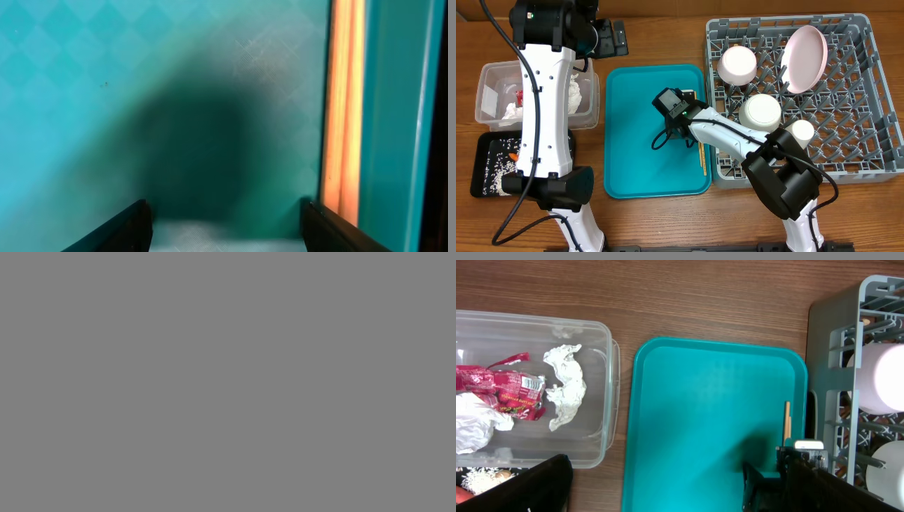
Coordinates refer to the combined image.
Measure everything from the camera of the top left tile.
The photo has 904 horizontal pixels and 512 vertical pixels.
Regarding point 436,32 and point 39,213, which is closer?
point 436,32

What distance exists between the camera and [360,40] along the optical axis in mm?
89

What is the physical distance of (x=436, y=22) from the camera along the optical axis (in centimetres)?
7.8

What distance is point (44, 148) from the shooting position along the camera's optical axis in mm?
100

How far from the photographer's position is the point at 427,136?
0.268 feet

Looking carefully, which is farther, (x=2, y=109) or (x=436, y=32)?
(x=2, y=109)

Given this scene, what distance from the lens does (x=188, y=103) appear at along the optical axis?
0.10 meters

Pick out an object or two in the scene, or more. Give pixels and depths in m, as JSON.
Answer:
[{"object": "chopsticks", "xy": [341, 103], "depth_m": 0.091}]

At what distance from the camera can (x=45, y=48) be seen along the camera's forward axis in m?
0.10

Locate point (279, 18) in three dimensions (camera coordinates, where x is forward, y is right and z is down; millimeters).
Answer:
(94, 22, -42)

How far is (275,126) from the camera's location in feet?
0.32

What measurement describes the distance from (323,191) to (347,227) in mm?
27

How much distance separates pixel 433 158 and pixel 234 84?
0.263 ft

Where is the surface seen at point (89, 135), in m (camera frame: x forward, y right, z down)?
(0.099, -0.055, 0.004)

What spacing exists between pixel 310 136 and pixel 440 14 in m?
0.06

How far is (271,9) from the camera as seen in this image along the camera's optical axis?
0.09 m
